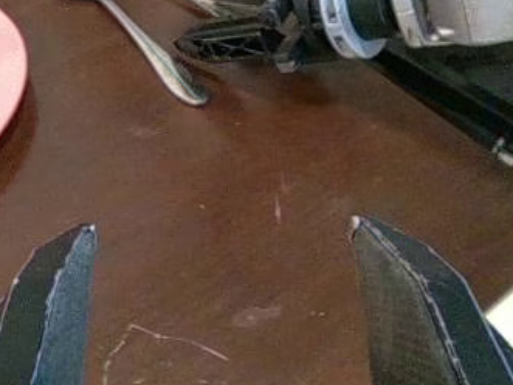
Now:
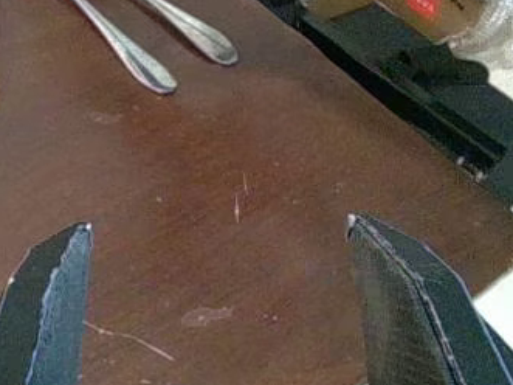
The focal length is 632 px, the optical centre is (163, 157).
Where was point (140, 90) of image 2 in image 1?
[176, 103]
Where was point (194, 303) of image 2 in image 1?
[243, 304]
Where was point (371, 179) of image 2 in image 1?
[407, 173]
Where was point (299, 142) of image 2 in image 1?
[334, 141]
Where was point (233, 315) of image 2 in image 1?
[281, 314]
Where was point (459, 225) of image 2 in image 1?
[498, 213]
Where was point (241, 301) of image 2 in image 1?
[288, 300]
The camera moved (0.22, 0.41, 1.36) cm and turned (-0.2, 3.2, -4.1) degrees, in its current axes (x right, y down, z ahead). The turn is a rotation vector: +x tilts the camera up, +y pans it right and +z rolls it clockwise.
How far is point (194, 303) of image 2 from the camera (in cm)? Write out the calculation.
Same point in image 1: (243, 304)
Lens distortion: small
With the camera's turn undone = (243, 304) rotated by (0.2, -3.2, 4.1) degrees = (197, 305)
Shift in x = 197 − 194 = 3 px, too small to triangulate
Depth ≈ 25.5 cm
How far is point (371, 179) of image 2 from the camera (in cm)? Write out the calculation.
Same point in image 1: (407, 173)
Lens distortion: small
With the camera's turn undone = (407, 173) rotated by (0.2, -3.2, 4.1) degrees = (366, 186)
Shift in y = 186 − 179 = 7 px, too small to triangulate
Depth ≈ 30.7 cm
